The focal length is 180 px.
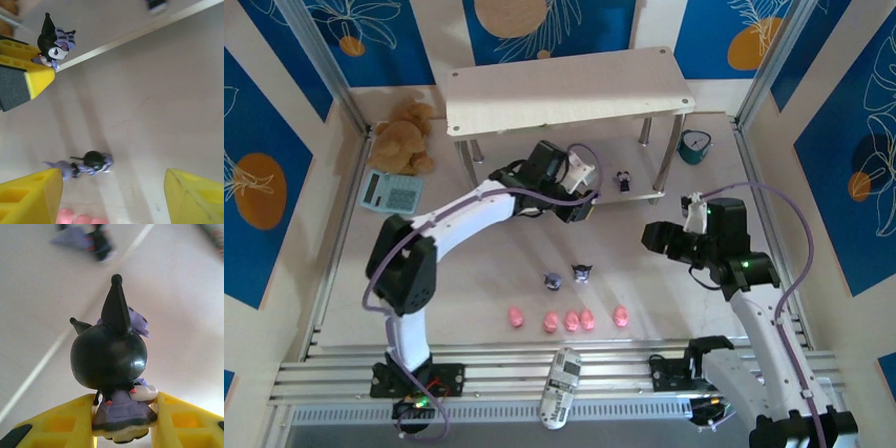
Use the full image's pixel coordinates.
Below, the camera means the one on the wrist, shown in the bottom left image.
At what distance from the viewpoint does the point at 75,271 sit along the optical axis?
0.605ft

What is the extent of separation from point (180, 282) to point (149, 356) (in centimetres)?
13.5

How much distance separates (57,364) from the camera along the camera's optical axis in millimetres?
222

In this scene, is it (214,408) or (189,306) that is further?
(189,306)

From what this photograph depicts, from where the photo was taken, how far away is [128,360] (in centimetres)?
8.0

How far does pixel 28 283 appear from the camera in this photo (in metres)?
0.172

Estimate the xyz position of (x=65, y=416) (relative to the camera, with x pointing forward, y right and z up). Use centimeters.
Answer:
(7.2, -1.8, -3.1)

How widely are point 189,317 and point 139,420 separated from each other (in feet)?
0.782

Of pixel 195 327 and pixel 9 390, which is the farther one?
pixel 195 327

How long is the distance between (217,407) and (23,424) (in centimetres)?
26.3

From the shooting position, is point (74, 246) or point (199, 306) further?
point (199, 306)

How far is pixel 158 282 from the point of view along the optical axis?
278 mm

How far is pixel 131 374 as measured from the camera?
8.2cm

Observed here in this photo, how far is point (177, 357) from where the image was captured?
9.99 inches

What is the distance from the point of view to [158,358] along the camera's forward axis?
24.8 centimetres

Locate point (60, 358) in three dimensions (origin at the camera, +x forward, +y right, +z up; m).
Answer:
(0.224, -0.062, -0.027)

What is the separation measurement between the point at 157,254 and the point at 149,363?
0.177 m
